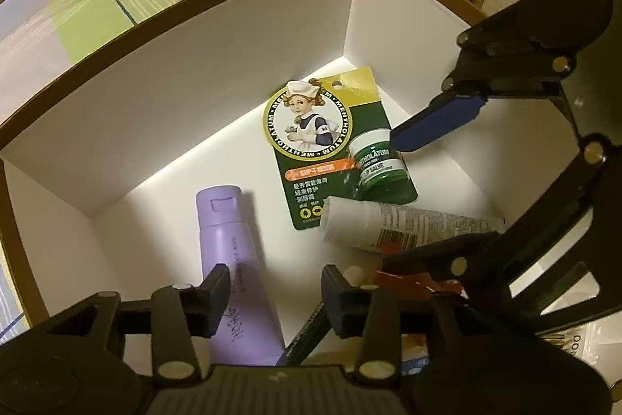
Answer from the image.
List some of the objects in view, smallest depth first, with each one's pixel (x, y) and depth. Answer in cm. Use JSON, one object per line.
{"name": "purple squeeze tube", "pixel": [249, 332], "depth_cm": 18.5}
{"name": "white tube", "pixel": [365, 225], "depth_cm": 19.3}
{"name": "green mentholatum package", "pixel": [328, 136], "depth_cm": 24.2}

